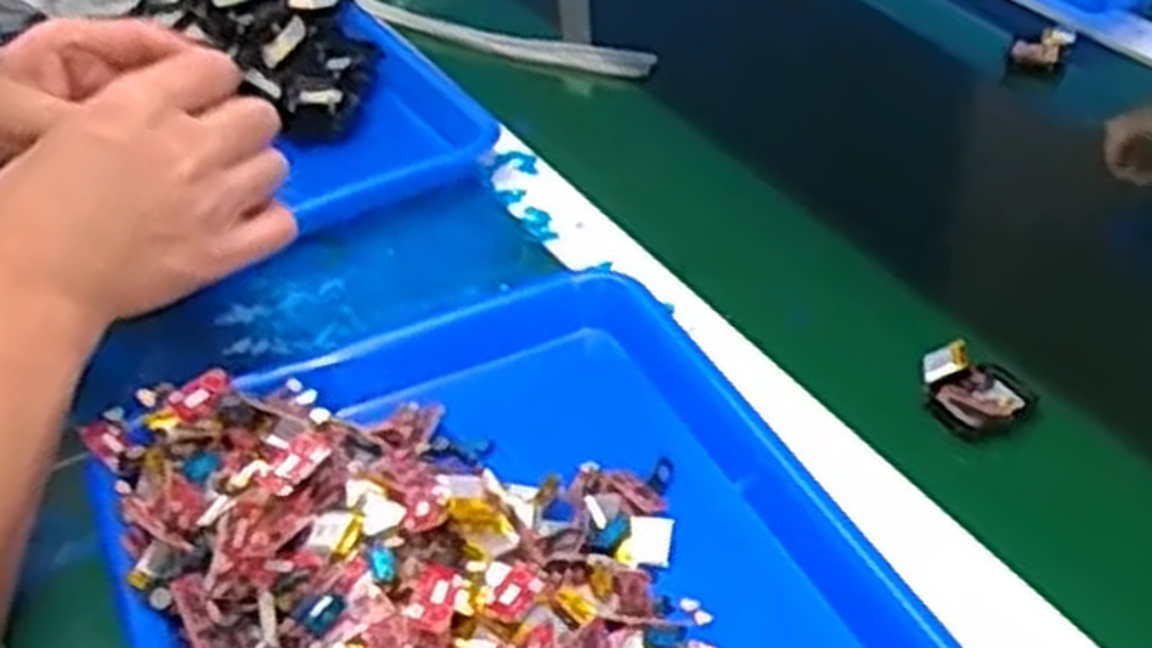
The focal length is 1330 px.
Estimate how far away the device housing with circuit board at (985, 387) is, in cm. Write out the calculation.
Endpoints: (924, 356), (1020, 424)
Real size ~ 5.5 cm
Size in the image = sqrt((1020 - 924)**2 + (424 - 356)**2) = 118 px
Depth = focal length * real size / size in the image = 1330 * 5.5 / 118 = 62.0 cm
